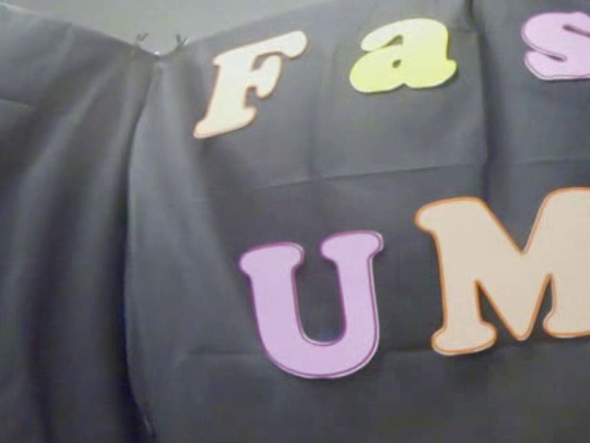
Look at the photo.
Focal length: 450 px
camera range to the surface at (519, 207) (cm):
71.6
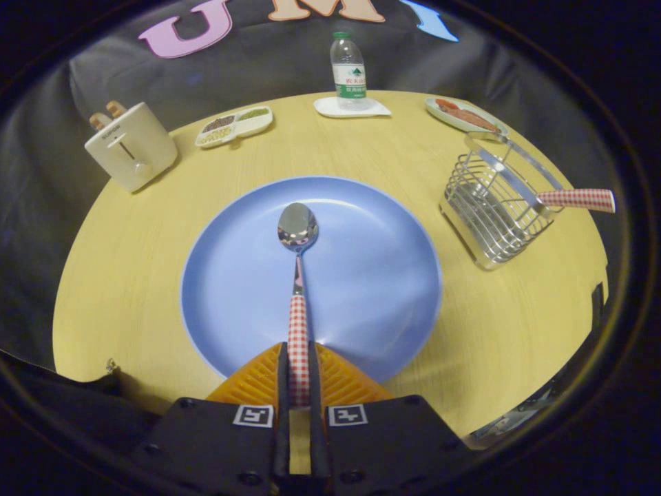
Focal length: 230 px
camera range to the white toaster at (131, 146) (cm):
21.8
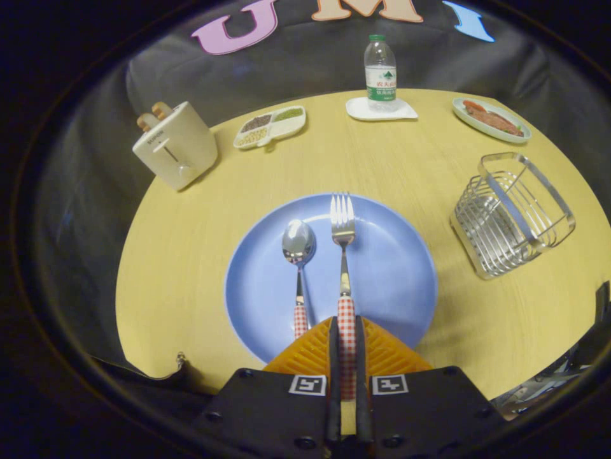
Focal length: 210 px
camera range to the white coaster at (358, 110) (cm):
37.4
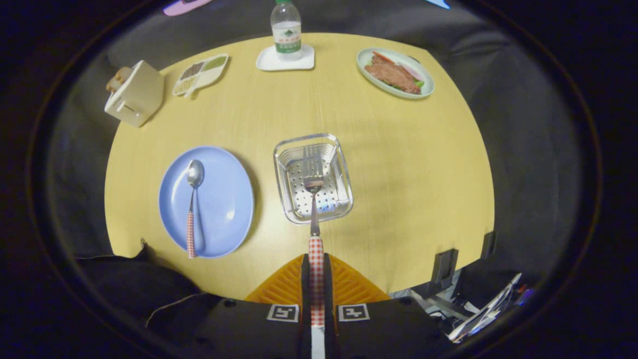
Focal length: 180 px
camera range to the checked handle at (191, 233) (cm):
23.3
